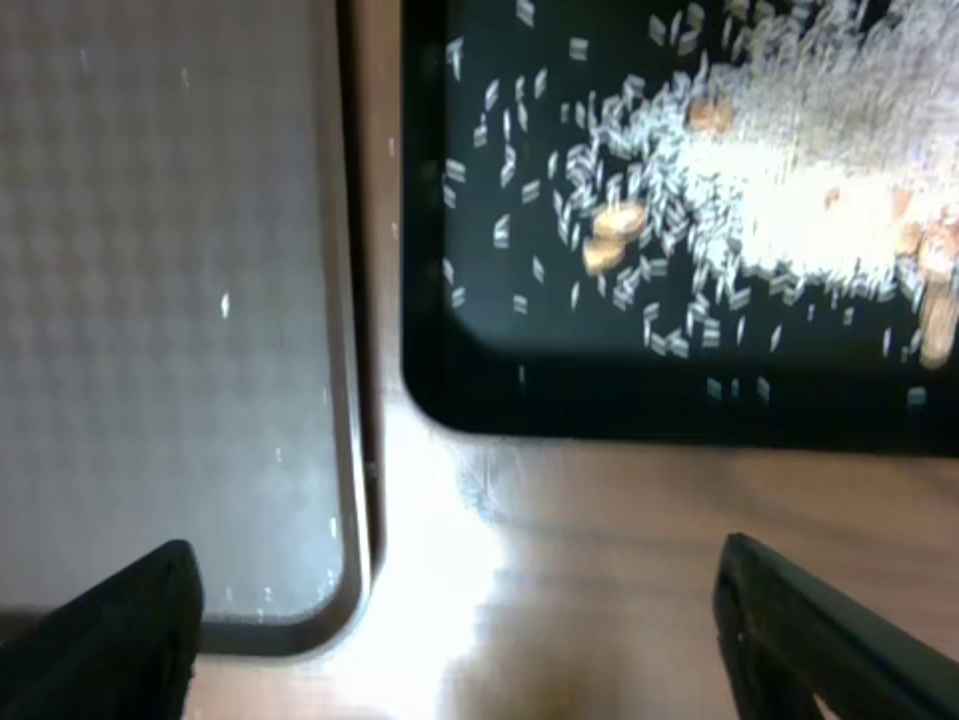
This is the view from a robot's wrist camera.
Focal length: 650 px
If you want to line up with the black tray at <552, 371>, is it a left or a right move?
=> Right
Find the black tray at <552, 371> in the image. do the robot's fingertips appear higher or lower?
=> Lower
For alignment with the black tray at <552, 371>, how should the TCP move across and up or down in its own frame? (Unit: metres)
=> 0.041 meters right, 0.040 meters down
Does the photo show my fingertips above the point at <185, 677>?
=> Yes
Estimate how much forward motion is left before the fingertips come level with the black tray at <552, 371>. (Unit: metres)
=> 0.160 meters
